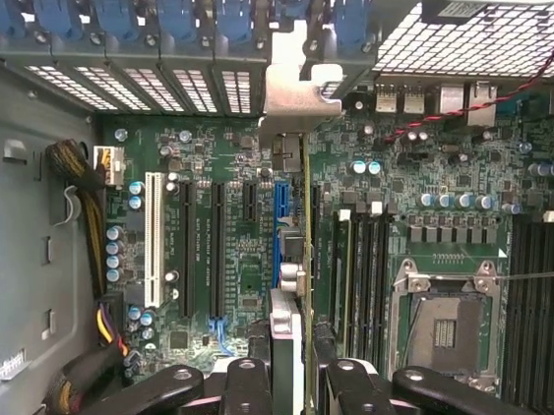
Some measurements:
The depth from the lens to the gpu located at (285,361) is 13 cm.
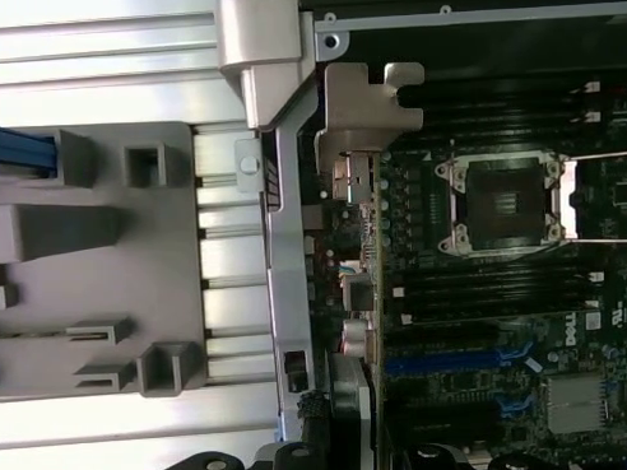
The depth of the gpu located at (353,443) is 13 cm.
